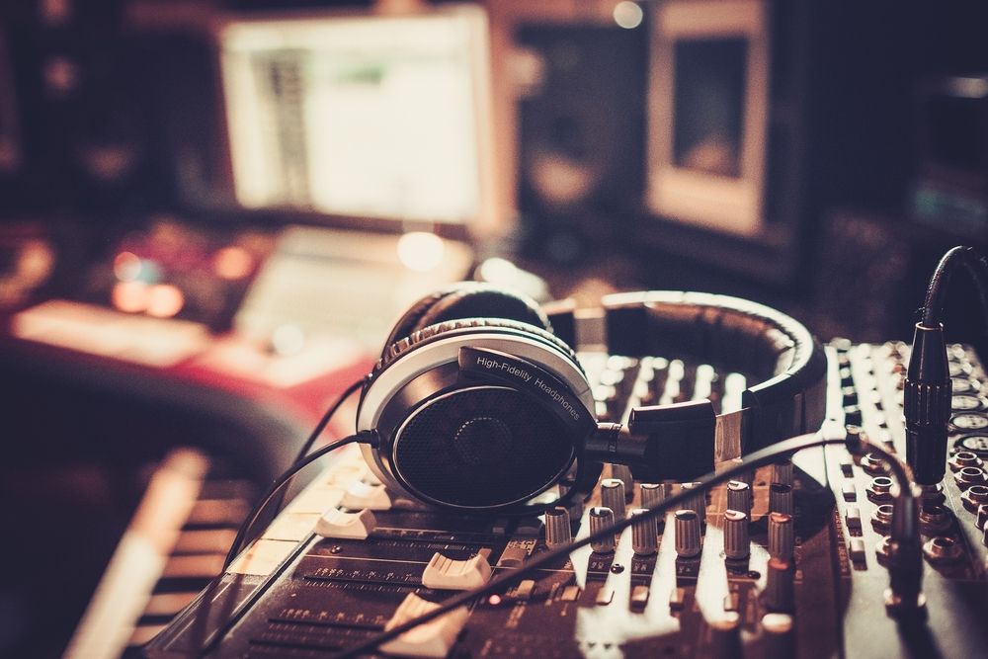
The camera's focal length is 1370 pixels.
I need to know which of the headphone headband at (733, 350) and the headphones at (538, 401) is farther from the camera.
The headphone headband, by depth.

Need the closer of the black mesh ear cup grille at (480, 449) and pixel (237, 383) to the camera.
Pretty sure it's the black mesh ear cup grille at (480, 449).

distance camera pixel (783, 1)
Depth: 81.0 cm.

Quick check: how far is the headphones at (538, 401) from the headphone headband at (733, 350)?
It's about 12.3 cm.

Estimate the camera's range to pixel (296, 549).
Maybe 49.7 cm.

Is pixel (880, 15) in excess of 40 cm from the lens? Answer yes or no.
Yes.

